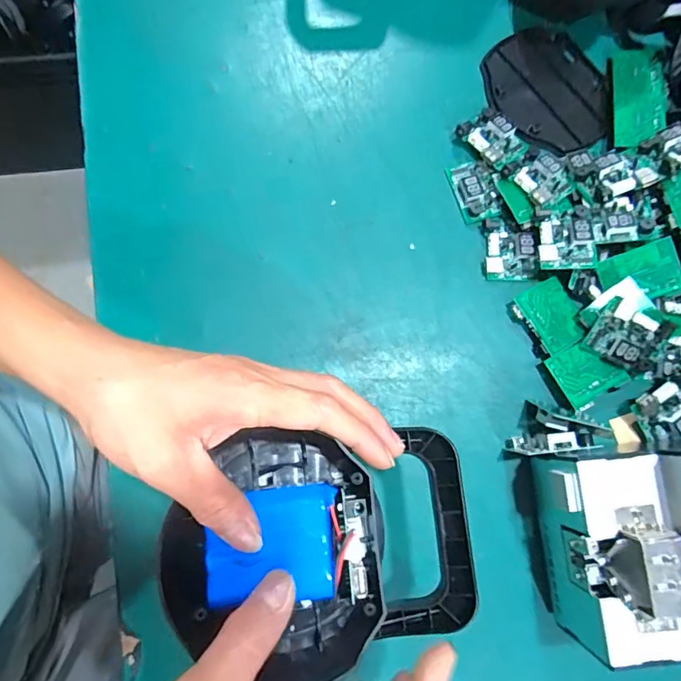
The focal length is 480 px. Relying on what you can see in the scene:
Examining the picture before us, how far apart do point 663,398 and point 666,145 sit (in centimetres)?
21.2

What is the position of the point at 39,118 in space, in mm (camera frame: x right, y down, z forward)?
(-628, -462, 1012)

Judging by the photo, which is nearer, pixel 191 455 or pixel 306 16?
pixel 191 455

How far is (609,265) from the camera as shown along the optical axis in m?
0.40

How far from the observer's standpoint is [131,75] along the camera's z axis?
458 mm

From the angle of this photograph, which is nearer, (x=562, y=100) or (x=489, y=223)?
(x=489, y=223)

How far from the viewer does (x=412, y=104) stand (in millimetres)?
457

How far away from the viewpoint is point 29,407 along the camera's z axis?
39.1cm

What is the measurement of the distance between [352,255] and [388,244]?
0.03 m

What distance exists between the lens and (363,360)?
1.302 ft

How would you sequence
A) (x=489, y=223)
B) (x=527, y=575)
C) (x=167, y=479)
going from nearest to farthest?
1. (x=167, y=479)
2. (x=527, y=575)
3. (x=489, y=223)

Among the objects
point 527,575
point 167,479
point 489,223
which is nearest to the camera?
point 167,479

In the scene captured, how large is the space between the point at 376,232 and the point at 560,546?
0.28 m

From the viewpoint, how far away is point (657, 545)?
0.28 meters

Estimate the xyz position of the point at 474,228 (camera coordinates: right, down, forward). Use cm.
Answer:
(11.8, -9.9, 42.7)

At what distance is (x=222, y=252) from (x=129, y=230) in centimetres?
8.3

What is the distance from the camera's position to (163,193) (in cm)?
42.1

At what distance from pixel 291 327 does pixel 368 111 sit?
0.22m

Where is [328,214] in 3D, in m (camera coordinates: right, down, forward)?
(-0.010, -0.110, 0.425)

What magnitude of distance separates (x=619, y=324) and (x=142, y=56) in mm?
491

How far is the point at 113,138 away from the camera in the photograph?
1.412ft

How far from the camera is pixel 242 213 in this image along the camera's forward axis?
0.42 meters

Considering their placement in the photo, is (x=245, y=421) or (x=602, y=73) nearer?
(x=245, y=421)
